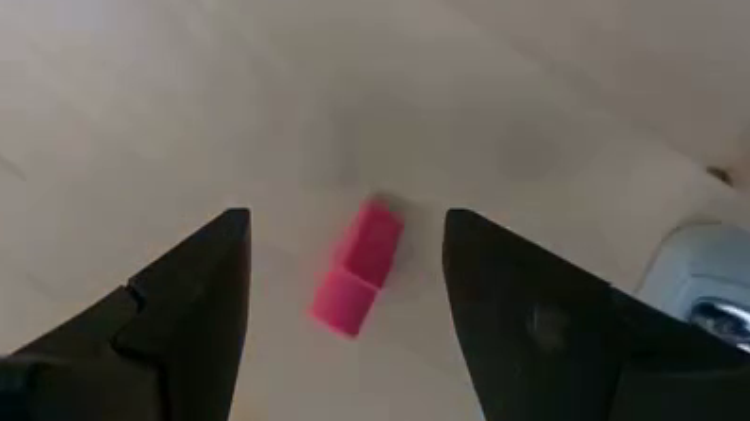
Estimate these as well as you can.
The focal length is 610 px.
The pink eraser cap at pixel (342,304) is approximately 1.1 cm in width.
